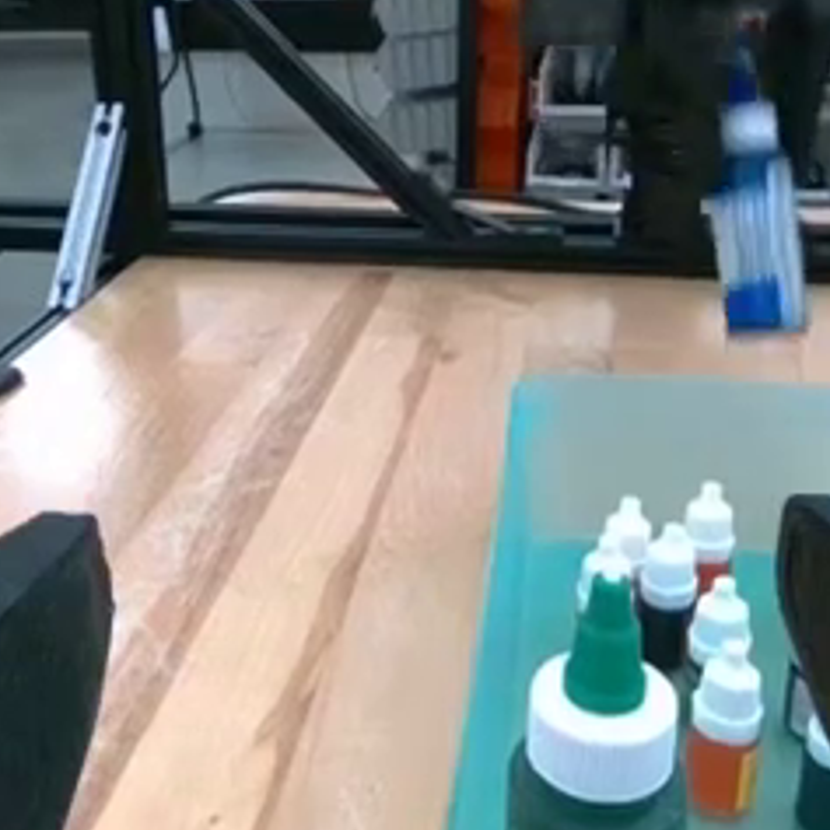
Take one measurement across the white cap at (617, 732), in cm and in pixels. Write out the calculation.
True span ≈ 2.7 cm
Edge pixels: (530, 725), (674, 737)
Apparent span = √((674 - 530)² + (737 - 725)²) = 144 px
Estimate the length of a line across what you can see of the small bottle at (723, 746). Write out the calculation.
True span ≈ 4.6 cm
Edge pixels: (714, 818), (736, 644)
Apparent span = √((736 - 714)² + (818 - 644)²) = 175 px
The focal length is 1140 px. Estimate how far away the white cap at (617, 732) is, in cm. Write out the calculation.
Depth = focal length × true span / apparent span = 1140 × 2.7 / 144 = 21.4 cm
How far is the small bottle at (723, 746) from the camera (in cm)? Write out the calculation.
Depth = focal length × true span / apparent span = 1140 × 4.6 / 175 = 30.0 cm
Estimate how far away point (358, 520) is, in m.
0.459
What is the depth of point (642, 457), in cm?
41.3
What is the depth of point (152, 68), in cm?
76.1
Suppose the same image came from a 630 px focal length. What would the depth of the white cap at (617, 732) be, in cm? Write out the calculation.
Depth = focal length × true span / apparent span = 630 × 2.7 / 144 = 11.8 cm
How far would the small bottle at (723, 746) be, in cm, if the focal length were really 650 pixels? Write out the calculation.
Depth = focal length × true span / apparent span = 650 × 4.6 / 175 = 17.1 cm
